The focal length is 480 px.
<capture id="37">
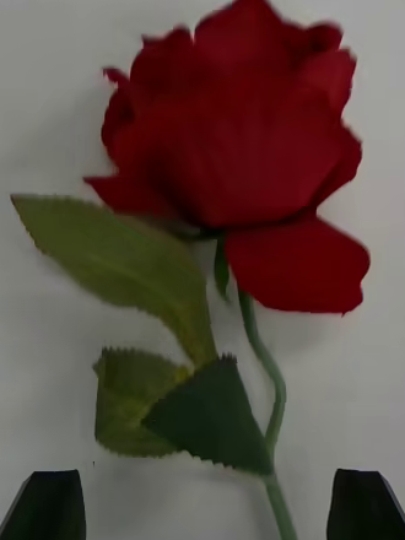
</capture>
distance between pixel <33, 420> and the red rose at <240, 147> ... 4.0 inches
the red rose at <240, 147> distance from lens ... 5.0 inches
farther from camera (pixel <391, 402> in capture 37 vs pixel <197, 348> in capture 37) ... pixel <391, 402> in capture 37
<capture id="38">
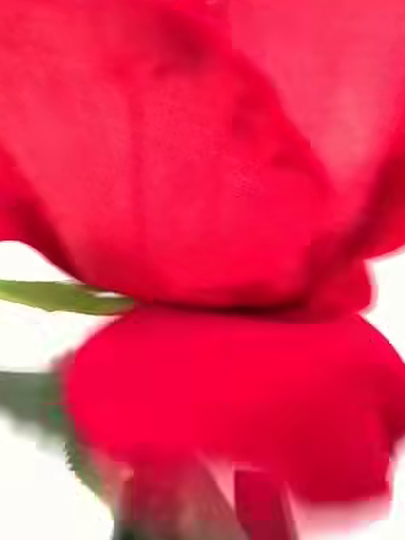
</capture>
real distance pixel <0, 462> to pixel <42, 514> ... 0.7 inches
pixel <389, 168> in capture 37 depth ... 8.8 inches
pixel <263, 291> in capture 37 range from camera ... 5.3 inches
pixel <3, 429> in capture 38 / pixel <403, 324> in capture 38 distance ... 4.1 inches
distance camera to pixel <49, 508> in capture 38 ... 4.8 inches
